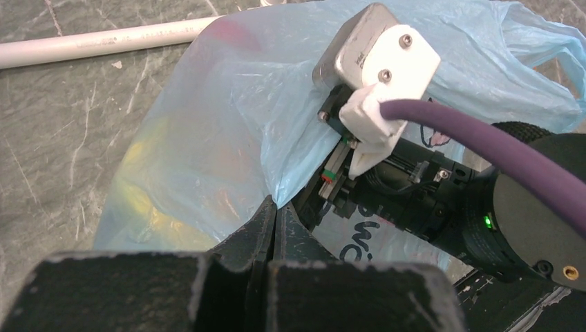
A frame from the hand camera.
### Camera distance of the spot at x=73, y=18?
Approximately 37.9 cm

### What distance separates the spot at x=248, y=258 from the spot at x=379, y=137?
Approximately 7.7 cm

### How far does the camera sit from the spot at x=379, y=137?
Approximately 12.4 cm

